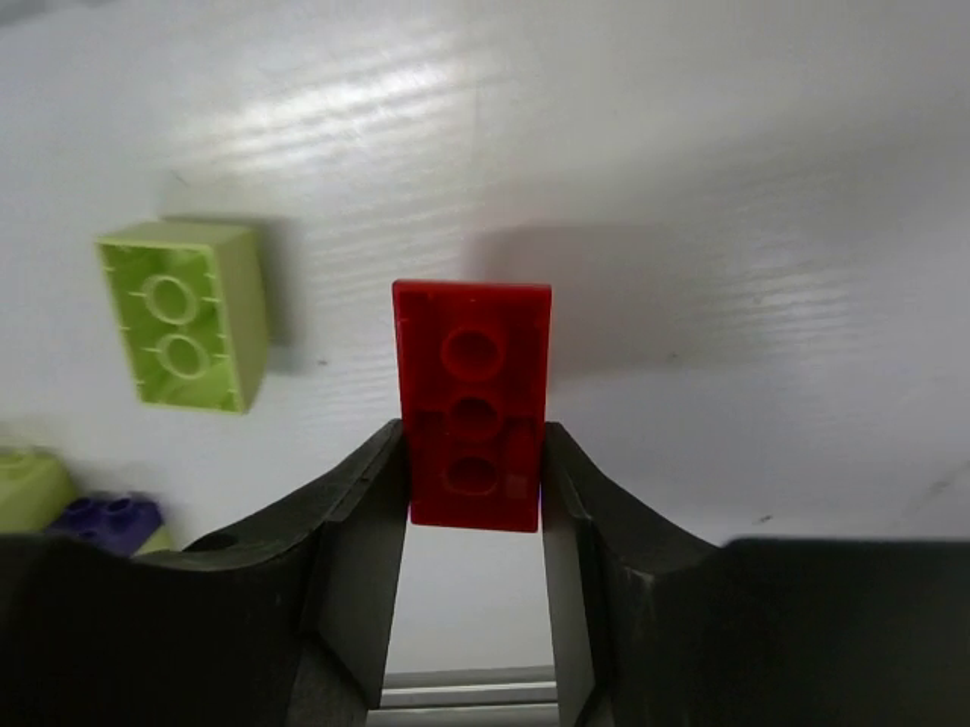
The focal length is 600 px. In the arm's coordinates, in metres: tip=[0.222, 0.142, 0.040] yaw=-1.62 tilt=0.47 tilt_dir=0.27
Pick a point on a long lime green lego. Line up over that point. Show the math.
Long lime green lego: pixel (184, 279)
Where the gripper would land: (475, 435)
Gap right in the image: about -0.076 m
Gap up in the image: about 0.035 m
Image right, in the arm's axes = (cos(yaw), sin(yaw)) = (cos(-1.62), sin(-1.62)) = (-0.049, -0.999)
Image up, in the arm's axes = (-sin(yaw), cos(yaw)) = (0.999, -0.049)
Move = gap right * image right + gap up * image up = -0.076 * (-0.049, -0.999) + 0.035 * (0.999, -0.049) = (0.039, 0.074) m
Target = tip + move = (0.222, 0.142) + (0.039, 0.074) = (0.261, 0.216) m
Distance to move = sqrt(0.039^2 + 0.074^2) = 0.084 m
Lined up before moving (within 0.02 m)? 0.084 >= 0.02, so no
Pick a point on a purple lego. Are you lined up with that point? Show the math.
Purple lego: pixel (112, 523)
Where the gripper would land: (475, 435)
Gap right in the image: about -0.131 m
Gap up in the image: about -0.057 m
Image right, in the arm's axes = (cos(yaw), sin(yaw)) = (cos(-1.62), sin(-1.62)) = (-0.049, -0.999)
Image up, in the arm's axes = (-sin(yaw), cos(yaw)) = (0.999, -0.049)
Move = gap right * image right + gap up * image up = -0.131 * (-0.049, -0.999) + (-0.057) * (0.999, -0.049) = (-0.051, 0.134) m
Target = tip + move = (0.222, 0.142) + (-0.051, 0.134) = (0.171, 0.276) m
Distance to move = sqrt((-0.051)^2 + 0.134^2) = 0.143 m
Lined up (within 0.02 m)? 0.143 >= 0.02, so no
